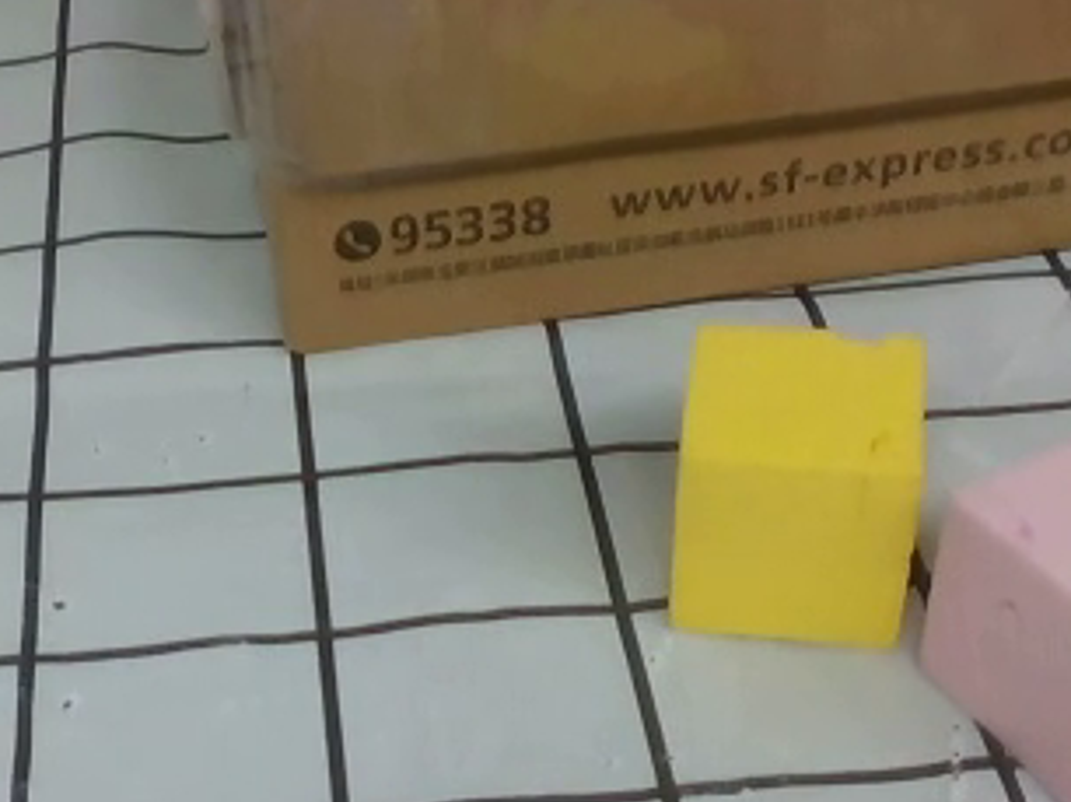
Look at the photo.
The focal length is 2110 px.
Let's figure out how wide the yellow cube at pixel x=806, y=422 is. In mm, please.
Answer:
35 mm.
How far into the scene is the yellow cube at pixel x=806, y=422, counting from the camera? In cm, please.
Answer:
32.3 cm.
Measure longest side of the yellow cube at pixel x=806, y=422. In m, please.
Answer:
0.049 m.
